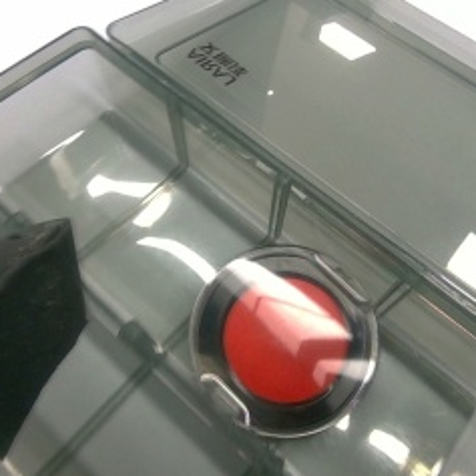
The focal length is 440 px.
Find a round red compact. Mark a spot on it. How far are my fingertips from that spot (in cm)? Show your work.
Where the fingertips would meet: at (300, 266), depth ≈ 11.2 cm
Round red compact: at (284, 324), depth ≈ 15.2 cm
Forward = object depth − fingertip depth = 15.2 − 11.2 = 4.0 cm
Right of the fingertips ≈ -0.3 cm
Down from the fingertips ≈ 2.3 cm
Total distance = √(forward² + right² + down²) = √(4.0² + (-0.3)² + 2.3²) = 4.6 cm
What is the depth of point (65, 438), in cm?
13.7
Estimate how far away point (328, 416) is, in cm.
14.3
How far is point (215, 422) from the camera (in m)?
0.141
